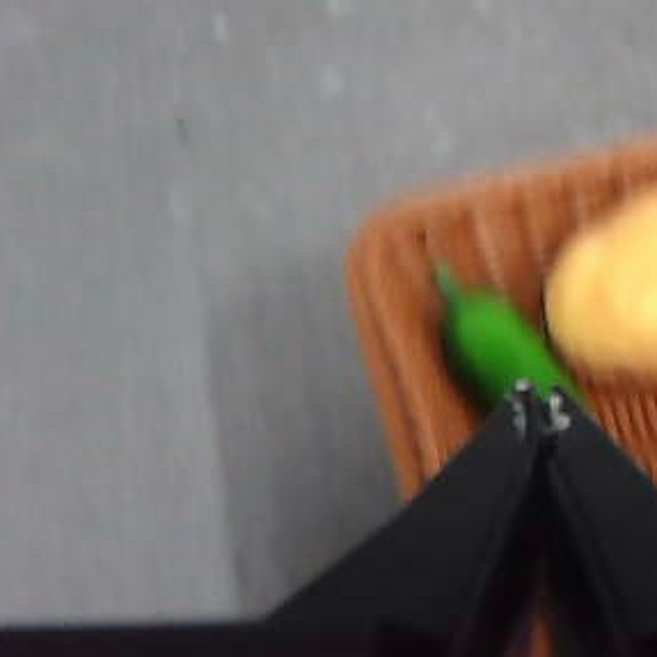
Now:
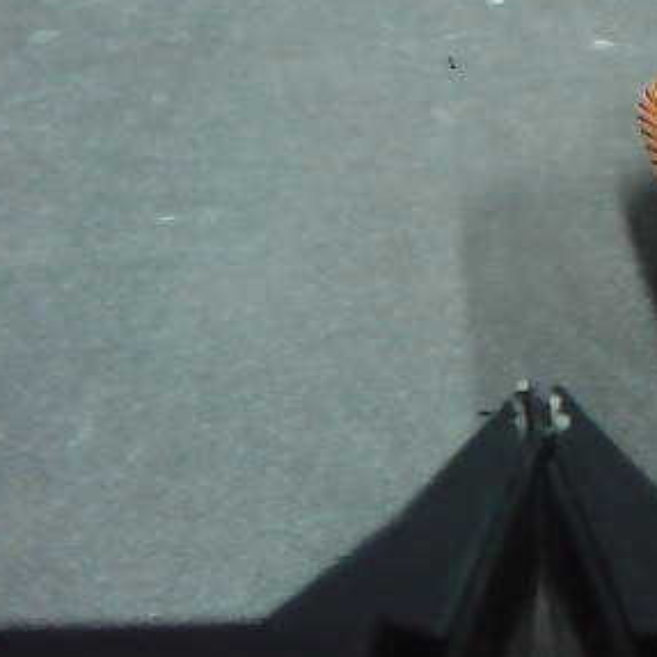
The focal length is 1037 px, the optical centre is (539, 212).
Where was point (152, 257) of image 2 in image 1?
out of view
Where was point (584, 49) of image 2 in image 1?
[315, 93]
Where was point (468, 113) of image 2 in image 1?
[202, 196]
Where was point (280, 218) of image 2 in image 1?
[25, 370]
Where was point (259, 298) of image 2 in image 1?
[17, 478]
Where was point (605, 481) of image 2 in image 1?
on the gripper
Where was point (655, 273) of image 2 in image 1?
hidden
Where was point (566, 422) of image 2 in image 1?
on the gripper
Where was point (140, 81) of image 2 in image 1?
out of view
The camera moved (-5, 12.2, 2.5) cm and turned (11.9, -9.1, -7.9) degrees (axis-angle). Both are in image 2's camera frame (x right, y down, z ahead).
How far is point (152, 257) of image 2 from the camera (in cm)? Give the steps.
Match in image 1: out of view, so can't triangulate
Depth: about 37.3 cm
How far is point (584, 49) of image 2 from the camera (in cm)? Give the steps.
Match in image 1: (315, 93)
Lens distortion: small
Corrected for the turn = (315, 93) rotated by (-11.9, 9.1, 7.9) degrees = (487, 291)
Shift in y = 291 - 49 = 242 px
Pixels from centre = 291 - 212 = 79 px
Depth = (focal length * move down - pixels from centre * move ahead) / shift = (1037 * 12.2 - 79 * 2.5) / 242 = (12651.4 - 197.5) / 242 = 12453.9 / 242 = 51.5 cm
